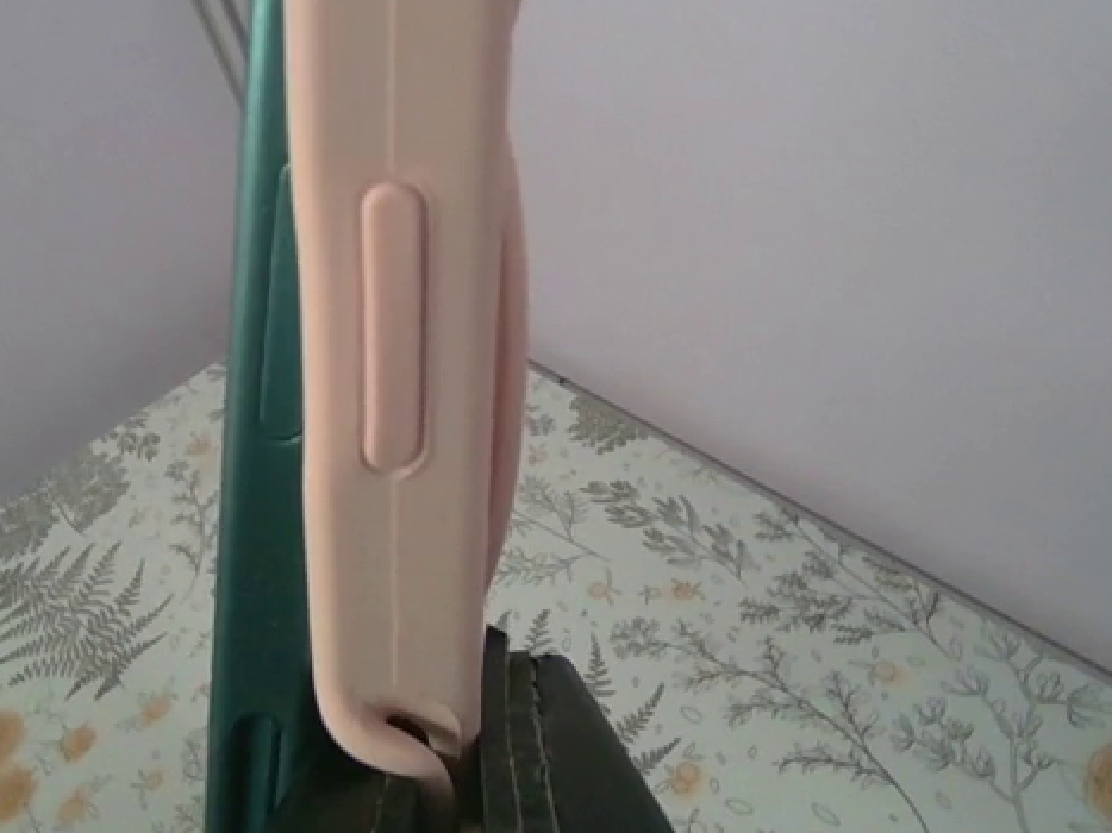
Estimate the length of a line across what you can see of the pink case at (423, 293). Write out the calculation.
Actual size: about 1.5 cm
Edges: (303, 293), (525, 293)
Size in the image = 525 - 303 = 222 px
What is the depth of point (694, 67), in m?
0.402
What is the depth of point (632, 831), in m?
0.062
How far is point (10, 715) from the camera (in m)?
0.550
